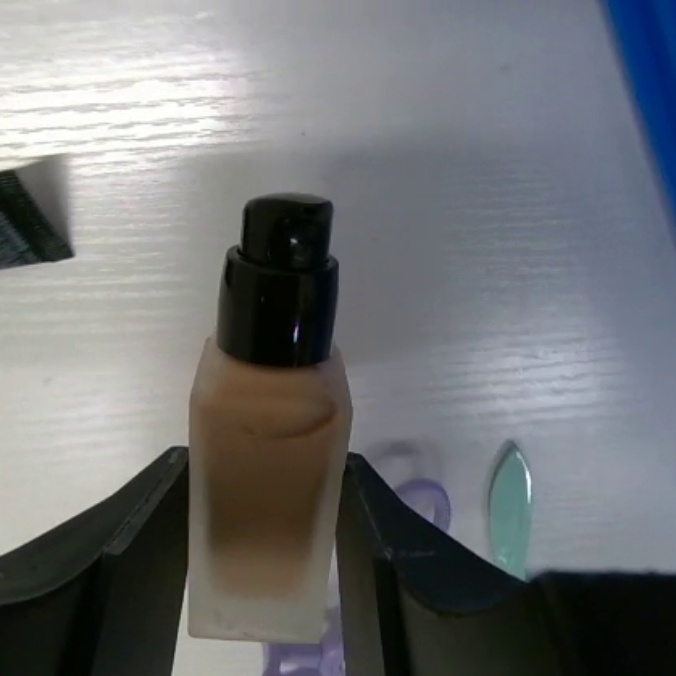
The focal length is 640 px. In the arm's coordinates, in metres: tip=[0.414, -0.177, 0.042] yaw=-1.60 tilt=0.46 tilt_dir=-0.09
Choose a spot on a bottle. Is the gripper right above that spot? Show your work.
Bottle: pixel (271, 402)
Going straight down, the gripper lands at: (261, 464)
Gap right in the image ≈ 0.003 m
Gap up in the image ≈ 0.025 m
Image right, in the arm's axes = (cos(yaw), sin(yaw)) = (cos(-1.60), sin(-1.60)) = (-0.029, -1.000)
Image up, in the arm's axes = (-sin(yaw), cos(yaw)) = (1.000, -0.029)
Move = gap right × image right + gap up × image up = 0.003 × (-0.029, -1.000) + 0.025 × (1.000, -0.029) = (0.025, -0.004) m
Goal = tip + move = (0.414, -0.177) + (0.025, -0.004) = (0.439, -0.181) m
Distance to move = √(0.025² + (-0.004)²) = 0.025 m
Lined up (within 0.02 m)? 0.025 ≥ 0.02, so no
